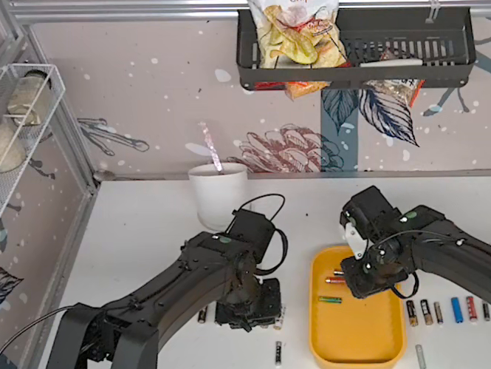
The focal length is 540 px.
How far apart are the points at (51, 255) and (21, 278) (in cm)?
13.6
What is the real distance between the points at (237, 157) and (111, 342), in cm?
77.1
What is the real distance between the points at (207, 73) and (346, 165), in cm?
38.0
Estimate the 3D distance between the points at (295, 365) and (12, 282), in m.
0.55
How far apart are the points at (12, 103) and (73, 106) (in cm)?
29.3
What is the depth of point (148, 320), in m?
0.51
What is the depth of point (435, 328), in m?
0.99
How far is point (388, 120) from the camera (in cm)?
120.6
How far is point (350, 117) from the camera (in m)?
1.19
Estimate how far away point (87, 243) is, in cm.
113.0
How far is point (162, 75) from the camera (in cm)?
109.9
